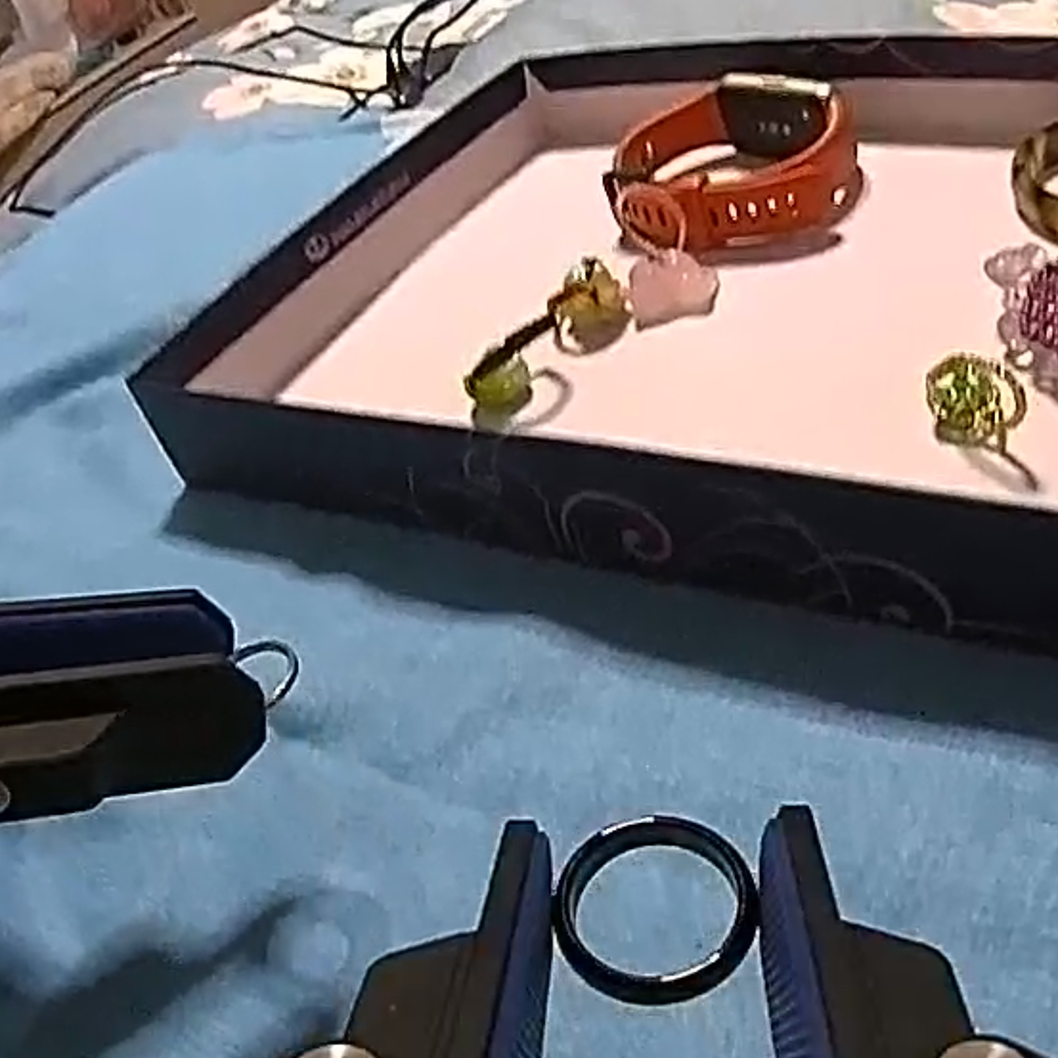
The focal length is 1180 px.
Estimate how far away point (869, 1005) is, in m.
0.09
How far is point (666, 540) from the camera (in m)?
0.20
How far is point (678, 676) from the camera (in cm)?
19.6
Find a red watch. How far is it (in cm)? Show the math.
Location: (794, 127)
Edges: (604, 190), (854, 133)
Size in pixels = √((854 - 604)² + (190 - 133)²) = 256 px
Actual size ≈ 6.7 cm
Depth = focal length × actual size / size in pixels = 1180 × 6.7 / 256 = 30.9 cm
